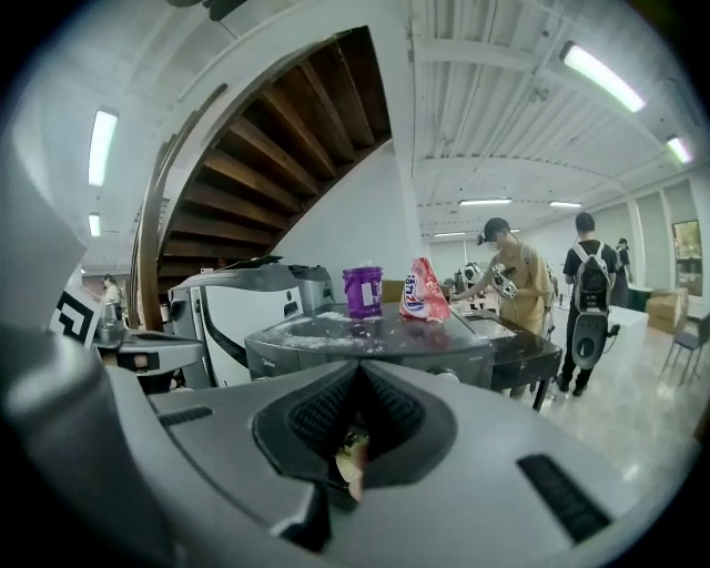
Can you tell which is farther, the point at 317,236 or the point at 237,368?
the point at 317,236

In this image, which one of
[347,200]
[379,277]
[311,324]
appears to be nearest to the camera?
[311,324]

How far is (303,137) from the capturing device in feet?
3.21

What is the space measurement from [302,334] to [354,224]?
4.756 ft

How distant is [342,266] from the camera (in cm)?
172.3

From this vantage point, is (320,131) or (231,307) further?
(320,131)

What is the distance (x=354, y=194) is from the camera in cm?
163.8

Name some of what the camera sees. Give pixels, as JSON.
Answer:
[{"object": "cream scrap", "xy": [352, 465]}]

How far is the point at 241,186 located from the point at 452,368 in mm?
1621

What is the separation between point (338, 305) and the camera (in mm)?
808

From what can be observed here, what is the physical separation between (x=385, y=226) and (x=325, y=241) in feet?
2.12

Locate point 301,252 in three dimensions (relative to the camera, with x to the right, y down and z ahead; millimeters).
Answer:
(-690, -322, 1797)

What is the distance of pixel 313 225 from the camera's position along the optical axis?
5.715 ft

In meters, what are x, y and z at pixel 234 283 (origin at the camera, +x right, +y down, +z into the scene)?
(-0.514, 0.010, 0.575)

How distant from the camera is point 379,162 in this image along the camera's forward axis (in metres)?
1.57

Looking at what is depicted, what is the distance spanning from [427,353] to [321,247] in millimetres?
1650

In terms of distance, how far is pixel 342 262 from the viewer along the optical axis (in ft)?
5.64

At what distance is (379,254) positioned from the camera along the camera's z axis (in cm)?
166.6
